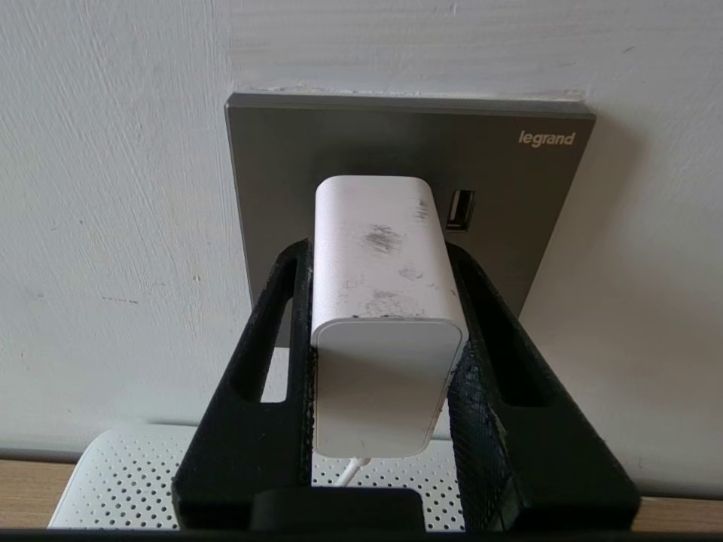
**Is the spot at pixel (62, 373) in excess of 8.7 cm from the lens? True or false?**
True

**Hey, which is nearer the camera, the spot at pixel (718, 396) or the spot at pixel (646, 309)? Tell me briefly.**
Going with the spot at pixel (646, 309).

**is the spot at pixel (475, 239) nearer to camera compared to the spot at pixel (609, 499)
True or false?**
False

**how much further back is the spot at pixel (479, 222) compared to the spot at pixel (540, 470)
Tell me briefly.**
by 5.9 cm

**Estimate, in the real 3D scene, the distance from the spot at pixel (646, 309) to the spot at pixel (479, 222). Tell me briefly.**
I'd say 7.3 cm.

